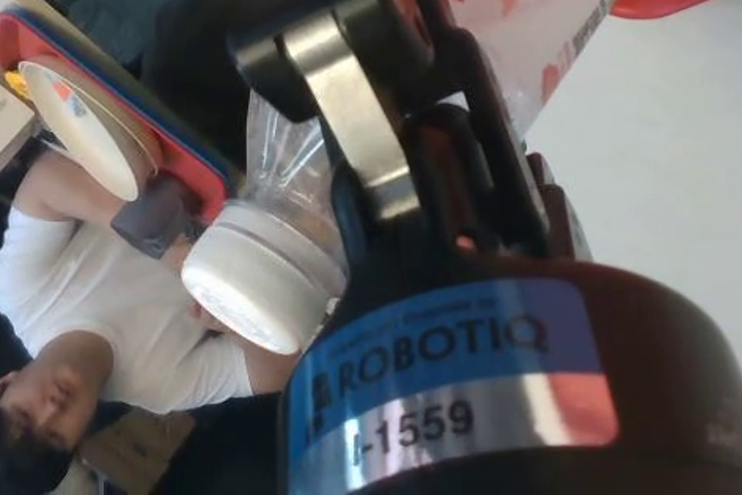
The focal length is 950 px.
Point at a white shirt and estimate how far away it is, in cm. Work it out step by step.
Position in the image: (65, 278)
Edges: (0, 251), (246, 395)
Size in the image = √((246 - 0)² + (395 - 251)²) = 285 px
Real size ≈ 53.1 cm
Distance from the camera = focal length × real size / size in the image = 950 × 53.1 / 285 = 177.0 cm
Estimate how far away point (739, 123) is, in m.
0.450
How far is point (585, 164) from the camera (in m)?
0.560
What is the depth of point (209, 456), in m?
2.923
